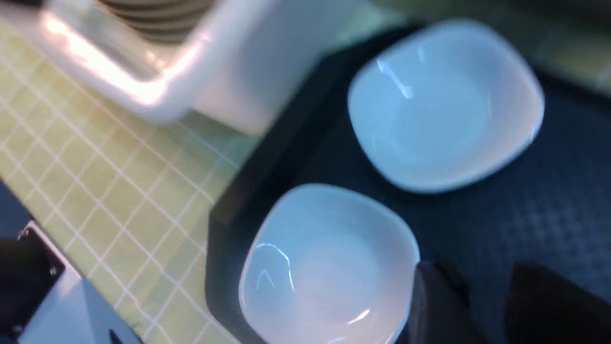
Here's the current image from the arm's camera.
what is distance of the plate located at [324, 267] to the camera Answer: The camera sees the plate located at [324, 267] at a depth of 32.7 centimeters.
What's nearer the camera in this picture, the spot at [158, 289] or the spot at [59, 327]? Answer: Comparing the spot at [158, 289] with the spot at [59, 327], the nearer to the camera is the spot at [158, 289].
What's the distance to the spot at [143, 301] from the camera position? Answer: From the viewpoint of this photo, the spot at [143, 301] is 38.2 centimeters away.
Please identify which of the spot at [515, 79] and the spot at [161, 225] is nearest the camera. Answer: In the comparison between the spot at [515, 79] and the spot at [161, 225], the closer to the camera is the spot at [515, 79].
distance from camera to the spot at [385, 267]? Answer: The depth of the spot at [385, 267] is 29.6 centimeters.
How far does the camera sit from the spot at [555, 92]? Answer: The spot at [555, 92] appears at a camera distance of 29.7 centimeters.
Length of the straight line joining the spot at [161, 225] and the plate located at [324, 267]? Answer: Straight-line distance, the spot at [161, 225] to the plate located at [324, 267]: 16.3 centimeters.
